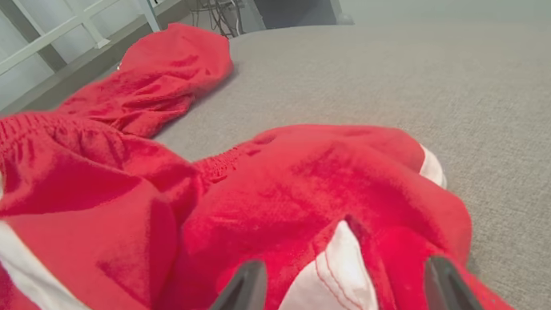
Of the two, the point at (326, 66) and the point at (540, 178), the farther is the point at (326, 66).
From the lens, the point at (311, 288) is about 0.120 m away.
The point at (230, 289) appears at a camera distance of 0.092 m.
